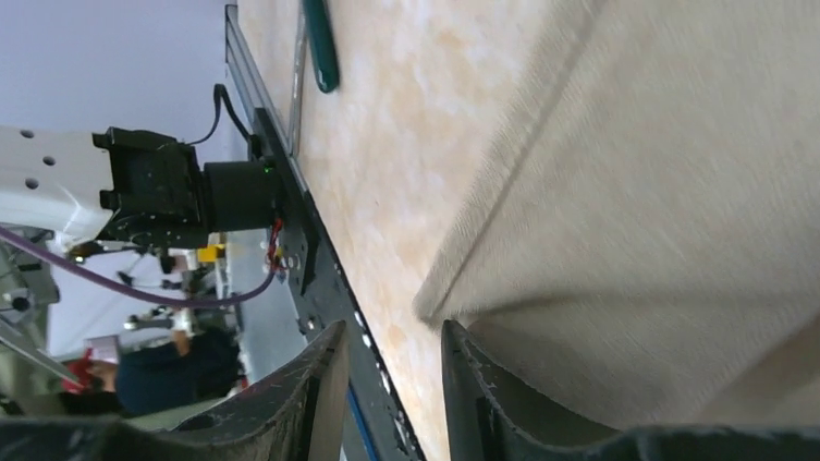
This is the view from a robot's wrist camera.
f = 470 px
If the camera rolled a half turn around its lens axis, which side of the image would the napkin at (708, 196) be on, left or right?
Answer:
left
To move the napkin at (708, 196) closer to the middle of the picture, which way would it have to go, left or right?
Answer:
left
